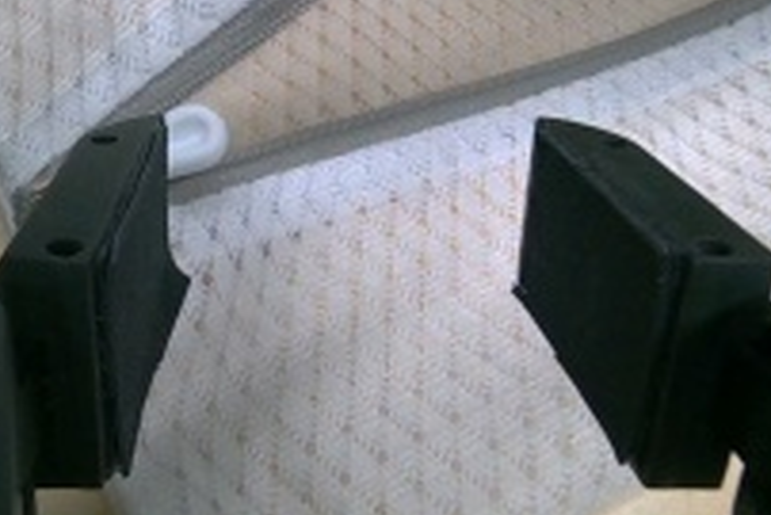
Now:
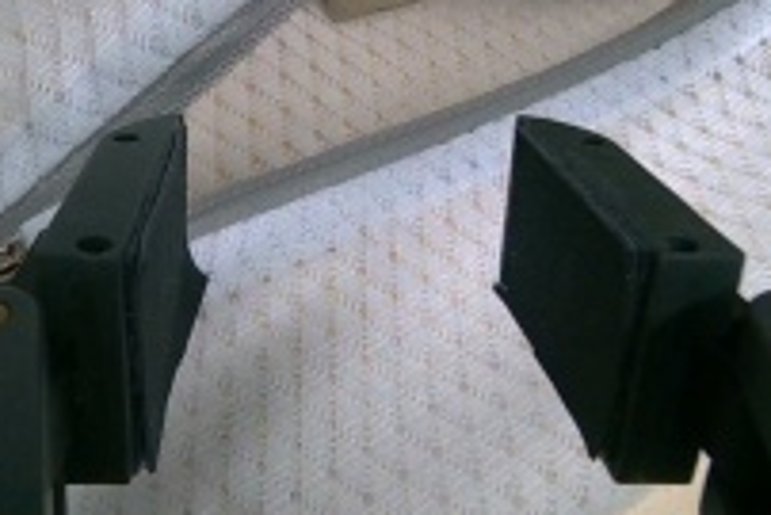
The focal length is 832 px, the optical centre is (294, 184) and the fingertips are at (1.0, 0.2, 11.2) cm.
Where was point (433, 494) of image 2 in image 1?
[446, 458]
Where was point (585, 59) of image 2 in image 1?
[656, 31]
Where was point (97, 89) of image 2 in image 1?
[178, 22]
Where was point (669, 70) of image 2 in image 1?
[742, 46]
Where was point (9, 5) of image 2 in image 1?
out of view
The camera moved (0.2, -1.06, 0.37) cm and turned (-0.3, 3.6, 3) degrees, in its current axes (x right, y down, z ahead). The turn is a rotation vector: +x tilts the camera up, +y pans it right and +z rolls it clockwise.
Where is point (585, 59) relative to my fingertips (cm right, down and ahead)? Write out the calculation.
In image 1: (656, 31)
Lens distortion: small
Without the rotation = (656, 31) rotated by (0.3, -3.6, -3) degrees = (587, 13)
Shift in y = 13 - 59 = -46 px
Pixels from centre = 13 - 184 = -171 px
Depth = (focal length * move down - pixels from centre * move ahead) / shift = (832 * (-1.06) - (-171) * 0.37) / (-46) = (-881.92 - (-63.27)) / (-46) = -818.65 / (-46) = 17.8 cm
Right of the camera = (x - centre x) * depth / focal length = (585 - 294) * 17.8 / 832 = 6.2 cm
Down from the camera = (y - centre y) * depth / focal length = (59 - 184) * 17.8 / 832 = -2.7 cm
Offset = (right, down, depth) - fingertips = (6.2, -2.7, 17.8) - (1.0, 0.2, 11.2) = (5.2, -2.9, 6.6) cm
Between the fingers? no
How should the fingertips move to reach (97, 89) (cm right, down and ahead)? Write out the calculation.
In image 1: (178, 22)
Lens distortion: small
Without the rotation = (178, 22) rotated by (0.3, -3.6, -3) degrees = (115, 23)
Shift in y = 23 - 89 = -66 px
Pixels from centre = 23 - 184 = -161 px
Depth = (focal length * move down - pixels from centre * move ahead) / shift = (832 * (-1.06) - (-161) * 0.37) / (-66) = (-881.92 - (-59.57)) / (-66) = -822.35 / (-66) = 12.5 cm
Right of the camera = (x - centre x) * depth / focal length = (97 - 294) * 12.5 / 832 = -3.0 cm
Down from the camera = (y - centre y) * depth / focal length = (89 - 184) * 12.5 / 832 = -1.4 cm
Offset = (right, down, depth) - fingertips = (-3.0, -1.4, 12.5) - (1.0, 0.2, 11.2) = (-4.0, -1.6, 1.3) cm
Between the fingers? no
